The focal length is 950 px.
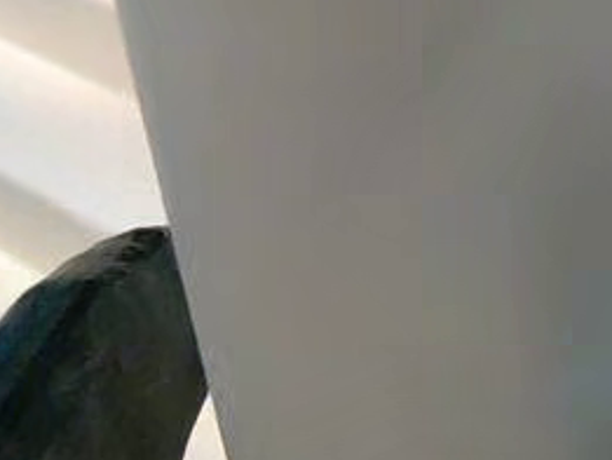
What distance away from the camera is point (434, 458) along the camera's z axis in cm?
6.2

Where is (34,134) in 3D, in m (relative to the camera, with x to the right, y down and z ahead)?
(-0.074, -0.027, 0.272)

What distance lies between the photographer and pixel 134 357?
0.075 m

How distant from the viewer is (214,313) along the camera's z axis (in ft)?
0.210

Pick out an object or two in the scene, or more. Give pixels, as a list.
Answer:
- leg (423, 113)

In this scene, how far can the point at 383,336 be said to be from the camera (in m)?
0.057

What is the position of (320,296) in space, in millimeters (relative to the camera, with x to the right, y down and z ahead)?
(1, 4, 57)

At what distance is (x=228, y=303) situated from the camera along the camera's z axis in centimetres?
6.2

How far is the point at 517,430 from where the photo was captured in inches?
2.37

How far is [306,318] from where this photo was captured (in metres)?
0.058

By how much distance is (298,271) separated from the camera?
0.056 metres
